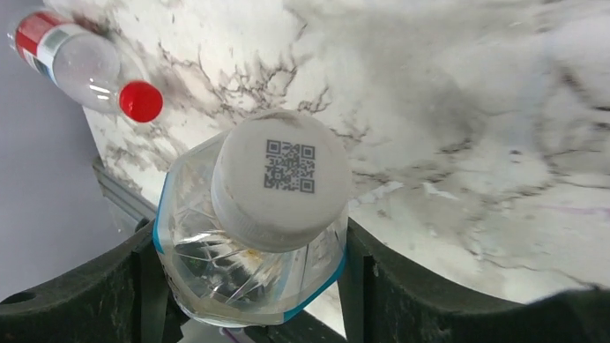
Estimate the distance from the camera to the white bottle seen at (251,221). -> 8.6 centimetres.
the white bottle seen at (251,221) how wide -> 5.8 centimetres.
